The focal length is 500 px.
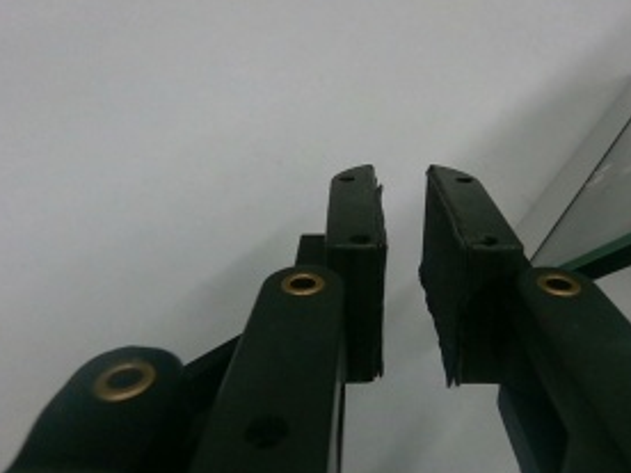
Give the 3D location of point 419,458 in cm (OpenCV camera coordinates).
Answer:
(2.3, 5.0, 11.0)

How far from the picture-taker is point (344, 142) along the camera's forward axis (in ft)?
0.526

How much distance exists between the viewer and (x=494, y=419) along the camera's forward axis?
115 millimetres

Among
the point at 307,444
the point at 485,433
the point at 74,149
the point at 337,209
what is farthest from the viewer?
the point at 74,149

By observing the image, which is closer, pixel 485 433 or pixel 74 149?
pixel 485 433

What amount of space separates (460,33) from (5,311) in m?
0.187

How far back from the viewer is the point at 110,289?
126 mm

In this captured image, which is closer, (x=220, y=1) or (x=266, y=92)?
(x=266, y=92)

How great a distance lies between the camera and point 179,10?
0.190m

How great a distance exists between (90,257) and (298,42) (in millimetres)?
108

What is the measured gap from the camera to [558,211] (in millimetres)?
149

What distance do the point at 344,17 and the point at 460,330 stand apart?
156 mm

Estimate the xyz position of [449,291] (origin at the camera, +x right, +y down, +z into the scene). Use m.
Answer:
(0.025, 0.010, 0.090)

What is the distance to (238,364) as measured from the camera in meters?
0.064

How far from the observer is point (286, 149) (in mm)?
156

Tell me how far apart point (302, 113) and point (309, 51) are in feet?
0.111

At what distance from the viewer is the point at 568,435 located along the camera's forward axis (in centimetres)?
5.7

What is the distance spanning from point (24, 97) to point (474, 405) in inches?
6.11

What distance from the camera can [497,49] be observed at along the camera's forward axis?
20.1 cm

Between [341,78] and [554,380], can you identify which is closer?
[554,380]

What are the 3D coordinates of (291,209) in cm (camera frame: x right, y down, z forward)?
(-0.6, -0.8, 14.4)

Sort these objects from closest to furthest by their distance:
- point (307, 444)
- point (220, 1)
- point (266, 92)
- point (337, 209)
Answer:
point (307, 444) → point (337, 209) → point (266, 92) → point (220, 1)

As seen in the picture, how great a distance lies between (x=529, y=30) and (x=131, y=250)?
0.188 meters
